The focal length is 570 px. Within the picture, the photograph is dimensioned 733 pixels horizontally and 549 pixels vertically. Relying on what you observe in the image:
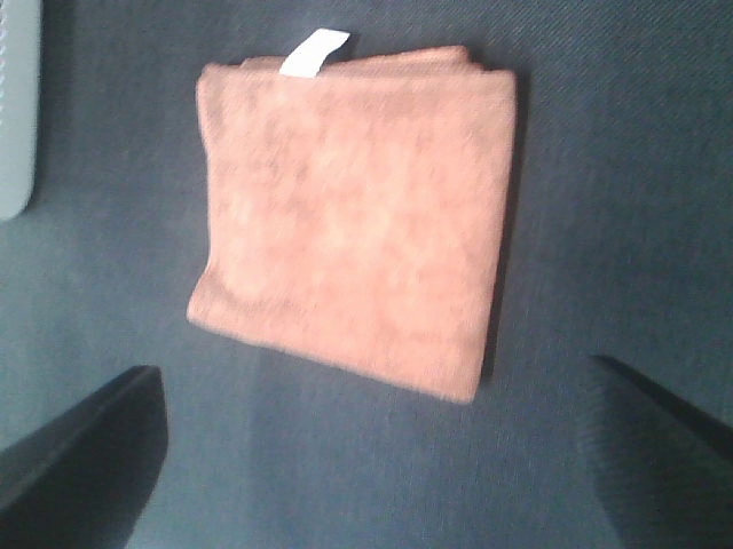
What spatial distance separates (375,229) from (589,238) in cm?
10.1

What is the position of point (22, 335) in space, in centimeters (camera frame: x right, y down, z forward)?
(-27.4, 6.4, 46.1)

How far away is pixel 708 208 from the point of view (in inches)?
8.91

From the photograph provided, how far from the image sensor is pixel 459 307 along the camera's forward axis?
0.908ft

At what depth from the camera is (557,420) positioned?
26.6 cm

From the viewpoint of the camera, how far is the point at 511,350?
10.63 inches

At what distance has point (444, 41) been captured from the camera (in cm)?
26.6

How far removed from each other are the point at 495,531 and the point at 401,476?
0.177ft

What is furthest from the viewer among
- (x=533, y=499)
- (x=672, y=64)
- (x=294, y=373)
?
(x=294, y=373)

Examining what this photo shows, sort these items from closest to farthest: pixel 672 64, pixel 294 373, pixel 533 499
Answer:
pixel 672 64
pixel 533 499
pixel 294 373

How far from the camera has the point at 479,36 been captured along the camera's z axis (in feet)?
0.848

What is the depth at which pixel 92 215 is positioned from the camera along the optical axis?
1.298ft

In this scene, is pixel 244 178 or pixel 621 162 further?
pixel 244 178

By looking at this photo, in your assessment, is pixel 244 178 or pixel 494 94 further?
pixel 244 178

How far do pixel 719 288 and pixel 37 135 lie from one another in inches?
16.64

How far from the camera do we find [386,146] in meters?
0.279

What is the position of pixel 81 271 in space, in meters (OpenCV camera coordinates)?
(-0.203, 0.012, 0.411)

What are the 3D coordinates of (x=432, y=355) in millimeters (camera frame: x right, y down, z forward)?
(33, 50, 287)

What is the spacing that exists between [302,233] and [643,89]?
0.571 feet

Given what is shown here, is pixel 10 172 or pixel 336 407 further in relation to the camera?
pixel 10 172

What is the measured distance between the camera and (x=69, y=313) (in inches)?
16.77

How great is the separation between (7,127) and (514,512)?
1.283ft

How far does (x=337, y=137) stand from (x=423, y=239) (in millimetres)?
68
